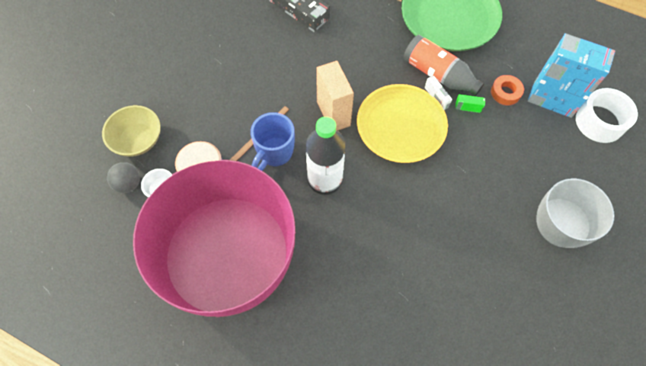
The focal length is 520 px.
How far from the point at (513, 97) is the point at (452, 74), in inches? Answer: around 5.3 inches
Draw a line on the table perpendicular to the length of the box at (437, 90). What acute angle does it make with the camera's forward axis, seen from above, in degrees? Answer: around 61 deg
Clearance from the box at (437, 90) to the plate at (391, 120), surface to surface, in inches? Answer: around 0.3 inches
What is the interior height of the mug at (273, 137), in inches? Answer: around 3.0 inches
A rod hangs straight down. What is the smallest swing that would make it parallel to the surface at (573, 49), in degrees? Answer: around 90 deg
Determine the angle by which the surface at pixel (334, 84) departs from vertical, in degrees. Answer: around 90 deg
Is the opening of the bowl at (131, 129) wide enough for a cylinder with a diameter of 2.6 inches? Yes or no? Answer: yes
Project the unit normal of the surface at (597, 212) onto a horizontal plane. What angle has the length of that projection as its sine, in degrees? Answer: around 82 deg
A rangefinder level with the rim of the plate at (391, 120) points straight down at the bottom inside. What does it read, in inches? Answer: around 0.6 inches
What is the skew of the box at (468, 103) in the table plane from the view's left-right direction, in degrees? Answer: around 9 deg
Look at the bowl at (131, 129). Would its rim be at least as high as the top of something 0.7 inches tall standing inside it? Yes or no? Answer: yes
